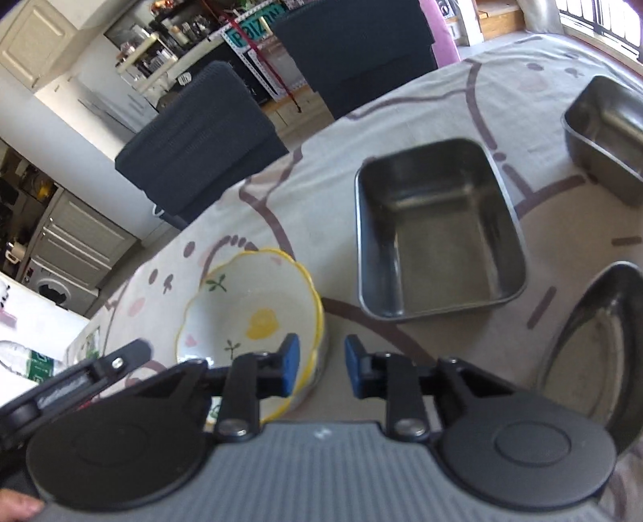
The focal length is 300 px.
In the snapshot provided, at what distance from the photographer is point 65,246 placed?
1824 mm

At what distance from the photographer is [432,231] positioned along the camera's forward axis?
0.231 meters

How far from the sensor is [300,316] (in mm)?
239

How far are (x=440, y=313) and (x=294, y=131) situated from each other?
1896 mm

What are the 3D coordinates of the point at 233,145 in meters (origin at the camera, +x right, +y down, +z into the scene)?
(-0.233, -0.332, 0.712)

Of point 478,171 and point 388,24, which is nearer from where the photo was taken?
point 478,171

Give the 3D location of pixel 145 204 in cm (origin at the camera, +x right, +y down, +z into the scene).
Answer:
(-129.1, -49.5, 187.2)

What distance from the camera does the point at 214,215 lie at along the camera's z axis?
0.387 meters

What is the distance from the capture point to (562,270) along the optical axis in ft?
0.539

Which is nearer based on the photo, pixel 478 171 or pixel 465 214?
pixel 478 171

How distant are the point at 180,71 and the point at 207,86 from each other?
123.2 cm

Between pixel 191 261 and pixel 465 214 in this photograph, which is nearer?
pixel 465 214

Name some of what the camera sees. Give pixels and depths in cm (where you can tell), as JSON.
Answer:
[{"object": "rectangular steel tray", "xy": [437, 237], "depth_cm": 22.6}, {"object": "round steel dish", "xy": [594, 345]}]

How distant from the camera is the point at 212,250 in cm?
35.5

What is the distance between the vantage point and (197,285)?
34.2 centimetres

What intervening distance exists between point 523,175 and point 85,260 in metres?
2.901

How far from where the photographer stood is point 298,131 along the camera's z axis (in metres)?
1.754

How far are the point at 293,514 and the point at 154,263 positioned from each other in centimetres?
47.4
